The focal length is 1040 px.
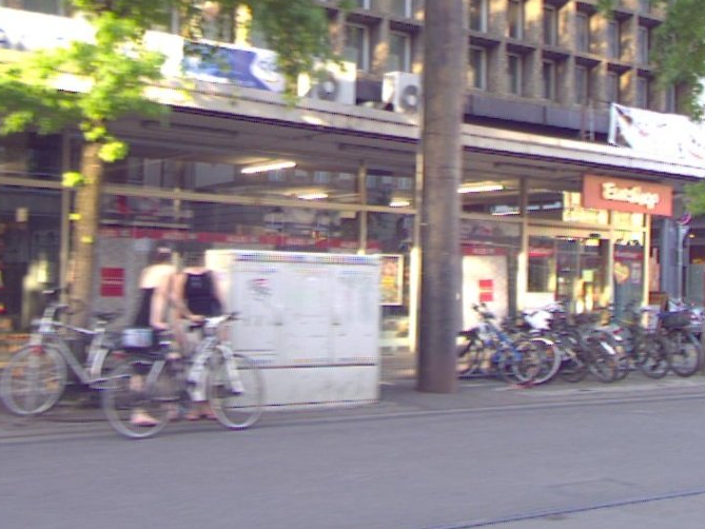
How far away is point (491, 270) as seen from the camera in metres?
20.9

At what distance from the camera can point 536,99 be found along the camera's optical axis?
20186 millimetres

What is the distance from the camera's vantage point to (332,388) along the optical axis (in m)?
11.6

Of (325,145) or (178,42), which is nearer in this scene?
(178,42)

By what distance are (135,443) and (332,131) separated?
842cm

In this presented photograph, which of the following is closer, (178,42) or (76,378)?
(76,378)

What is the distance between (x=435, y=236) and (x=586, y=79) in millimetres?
9839

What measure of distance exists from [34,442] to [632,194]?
1520 centimetres

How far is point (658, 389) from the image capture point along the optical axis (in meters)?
13.8

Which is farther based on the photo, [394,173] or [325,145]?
[394,173]

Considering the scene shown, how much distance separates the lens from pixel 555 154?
1893 centimetres

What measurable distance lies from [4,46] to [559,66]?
1234 centimetres

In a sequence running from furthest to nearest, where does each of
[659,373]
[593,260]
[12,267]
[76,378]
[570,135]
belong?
[593,260] → [570,135] → [12,267] → [659,373] → [76,378]

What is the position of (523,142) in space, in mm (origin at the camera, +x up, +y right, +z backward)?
(1967, 2817, -17751)

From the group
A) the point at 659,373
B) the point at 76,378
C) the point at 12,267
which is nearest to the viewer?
the point at 76,378

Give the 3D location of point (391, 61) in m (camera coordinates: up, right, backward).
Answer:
(3.50, 0.67, -18.84)

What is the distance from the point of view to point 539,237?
21.4m

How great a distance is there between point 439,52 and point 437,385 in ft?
13.0

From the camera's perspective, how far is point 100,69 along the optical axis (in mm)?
9574

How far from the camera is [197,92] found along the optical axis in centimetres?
1325

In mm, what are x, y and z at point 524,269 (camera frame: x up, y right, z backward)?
(-110, 3831, -23909)

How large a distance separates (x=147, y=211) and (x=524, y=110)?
769 cm

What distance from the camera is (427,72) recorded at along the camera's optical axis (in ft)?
42.6
